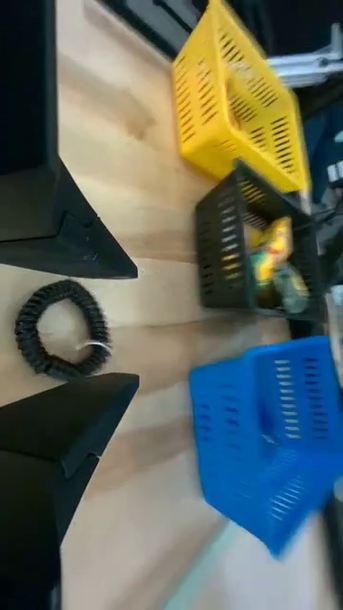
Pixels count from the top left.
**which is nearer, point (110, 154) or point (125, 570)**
Point (110, 154) and point (125, 570) differ in depth, and the closer of them is point (125, 570).

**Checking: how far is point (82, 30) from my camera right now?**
From where the picture was taken, point (82, 30) is about 20.4 cm away.

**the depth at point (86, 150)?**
Looking through the camera, point (86, 150) is about 19.0 cm away.

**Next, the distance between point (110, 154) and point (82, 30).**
The direct distance between point (110, 154) and point (82, 30) works out to 8.4 cm.

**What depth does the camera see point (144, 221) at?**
The picture puts point (144, 221) at a depth of 21.8 cm.

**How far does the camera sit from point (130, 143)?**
Measured from the camera, point (130, 143) is 22.0 cm away.

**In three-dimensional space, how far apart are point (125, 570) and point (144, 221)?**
Taking depth into account, point (125, 570) and point (144, 221) are 20.6 cm apart.

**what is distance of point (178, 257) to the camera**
The picture puts point (178, 257) at a depth of 23.9 cm.

